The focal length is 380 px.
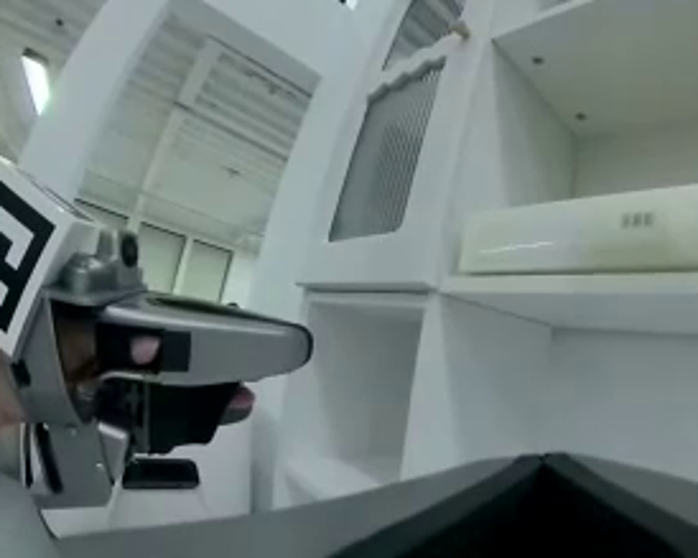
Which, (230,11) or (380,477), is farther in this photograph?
(230,11)

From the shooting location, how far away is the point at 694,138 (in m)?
0.33

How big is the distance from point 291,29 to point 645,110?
5.512 ft

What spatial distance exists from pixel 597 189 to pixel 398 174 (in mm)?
280

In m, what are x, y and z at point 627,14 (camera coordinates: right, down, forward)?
(0.247, -0.276, 0.265)

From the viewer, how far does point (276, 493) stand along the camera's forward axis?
542 millimetres

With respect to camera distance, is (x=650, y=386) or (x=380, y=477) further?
(x=380, y=477)

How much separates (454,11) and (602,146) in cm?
29.2

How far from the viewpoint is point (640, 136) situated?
0.40m

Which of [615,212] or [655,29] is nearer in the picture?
[615,212]

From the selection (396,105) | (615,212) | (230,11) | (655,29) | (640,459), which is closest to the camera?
(615,212)

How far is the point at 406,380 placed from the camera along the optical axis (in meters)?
0.65

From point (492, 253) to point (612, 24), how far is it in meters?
0.28

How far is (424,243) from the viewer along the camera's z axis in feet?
1.20

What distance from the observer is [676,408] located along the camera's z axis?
11.75 inches

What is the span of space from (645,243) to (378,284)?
0.27m

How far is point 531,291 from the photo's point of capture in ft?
0.86

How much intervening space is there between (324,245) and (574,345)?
1.155ft

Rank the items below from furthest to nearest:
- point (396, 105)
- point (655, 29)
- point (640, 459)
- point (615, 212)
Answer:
point (396, 105) → point (640, 459) → point (655, 29) → point (615, 212)

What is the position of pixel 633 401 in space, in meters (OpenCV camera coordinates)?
(0.307, 0.149, 0.344)

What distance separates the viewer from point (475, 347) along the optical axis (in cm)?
37.4

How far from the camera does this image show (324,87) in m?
1.48

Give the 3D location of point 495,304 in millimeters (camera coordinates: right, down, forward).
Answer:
(136, 25, 352)
